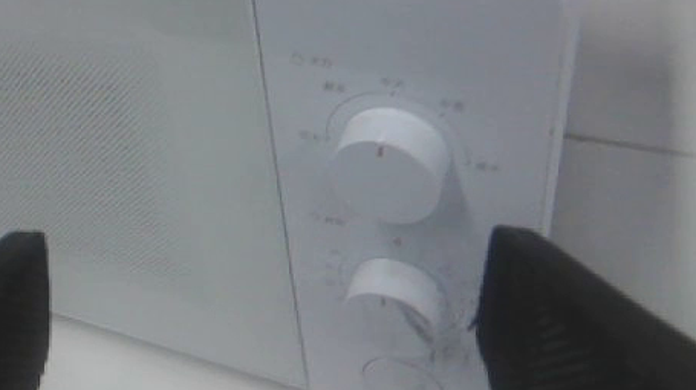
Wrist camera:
The answer for where the microwave located at x=214, y=16 is vertically in the image relative to the timer knob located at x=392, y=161 is up.
If the robot picked up the microwave located at x=214, y=16, it would carry it to the round button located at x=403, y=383 by moving it to the right in the frame.
Vertical direction of the timer knob from the round button in the frame: up
